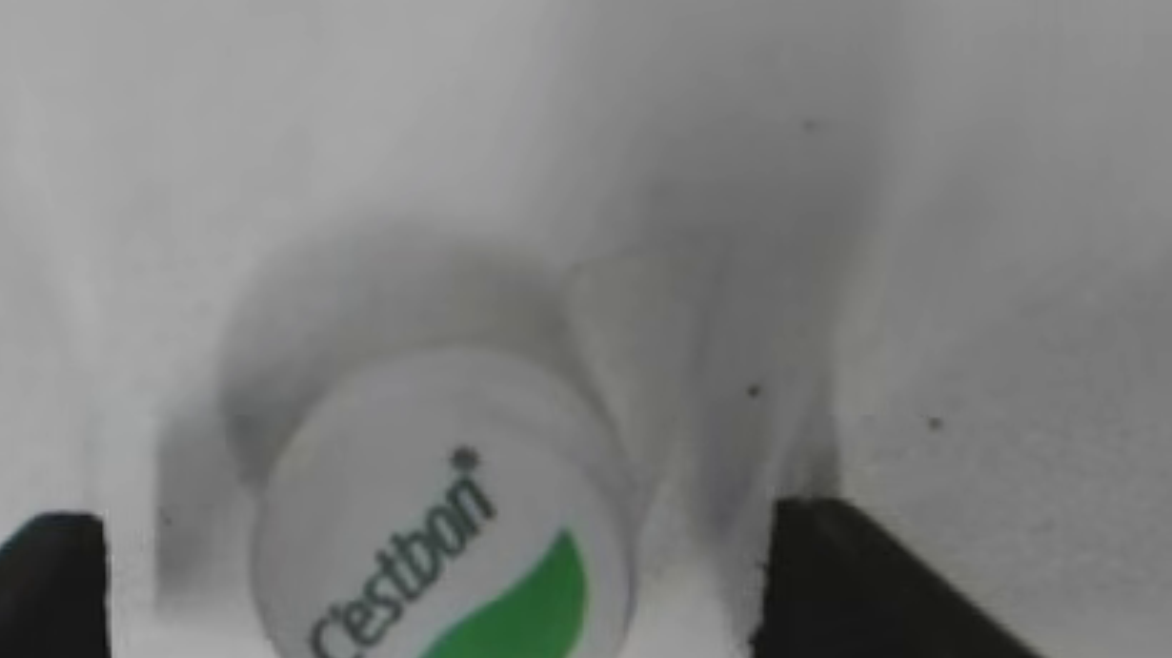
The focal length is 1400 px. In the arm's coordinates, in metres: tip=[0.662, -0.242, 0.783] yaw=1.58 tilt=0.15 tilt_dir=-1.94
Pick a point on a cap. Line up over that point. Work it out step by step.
Cap: at (438, 570)
Where the gripper would land: (440, 613)
Gap right in the picture ≈ 0.001 m
Gap up in the picture ≈ 0.011 m
Picture right, in the arm's axes = (cos(yaw), sin(yaw)) = (cos(1.58), sin(1.58)) = (-0.009, 1.000)
Picture up, in the arm's axes = (-sin(yaw), cos(yaw)) = (-1.000, -0.009)
Move = gap right * picture right + gap up * picture up = 0.001 * (-0.009, 1.000) + 0.011 * (-1.000, -0.009) = (-0.011, 0.001) m
Target = tip + move = (0.662, -0.242) + (-0.011, 0.001) = (0.651, -0.241) m
Length of the move = sqrt((-0.011)^2 + 0.001^2) = 0.011 m
Lined up before moving (within 0.02 m)? 0.011 < 0.02, so yes
